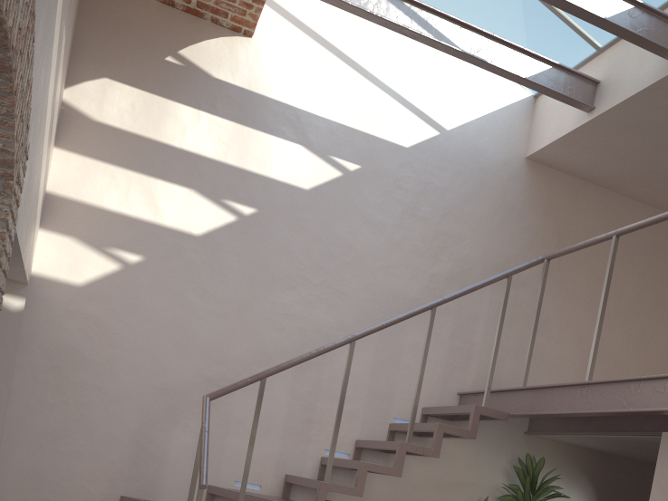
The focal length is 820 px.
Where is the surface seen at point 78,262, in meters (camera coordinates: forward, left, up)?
(6.00, 1.75, -0.10)

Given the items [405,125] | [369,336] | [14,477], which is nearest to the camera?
[14,477]

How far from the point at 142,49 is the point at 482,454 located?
12.8 feet

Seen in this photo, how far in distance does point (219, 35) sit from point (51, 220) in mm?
1806

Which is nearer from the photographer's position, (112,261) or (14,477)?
(14,477)

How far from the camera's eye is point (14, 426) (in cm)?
563

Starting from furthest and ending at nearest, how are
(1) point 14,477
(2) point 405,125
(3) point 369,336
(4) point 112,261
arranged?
(2) point 405,125 > (3) point 369,336 > (4) point 112,261 > (1) point 14,477

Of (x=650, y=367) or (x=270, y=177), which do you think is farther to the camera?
(x=650, y=367)

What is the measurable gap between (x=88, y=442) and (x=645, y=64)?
4.56 meters

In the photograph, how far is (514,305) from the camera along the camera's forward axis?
701 cm

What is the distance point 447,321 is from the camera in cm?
679

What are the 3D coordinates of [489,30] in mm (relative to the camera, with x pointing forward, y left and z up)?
(7028, -1209, 1616)

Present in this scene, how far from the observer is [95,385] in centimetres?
585

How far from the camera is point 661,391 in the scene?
4.38m

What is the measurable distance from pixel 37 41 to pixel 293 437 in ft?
10.8

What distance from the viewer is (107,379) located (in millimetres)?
5884

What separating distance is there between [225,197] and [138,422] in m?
1.76

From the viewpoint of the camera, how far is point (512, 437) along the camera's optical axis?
6781 millimetres

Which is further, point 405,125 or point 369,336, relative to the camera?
point 405,125

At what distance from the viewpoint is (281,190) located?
6558 mm

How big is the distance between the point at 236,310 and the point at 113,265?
35.0 inches

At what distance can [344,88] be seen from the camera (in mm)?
6874

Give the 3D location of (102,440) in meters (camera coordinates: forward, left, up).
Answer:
(5.78, 1.64, -1.30)
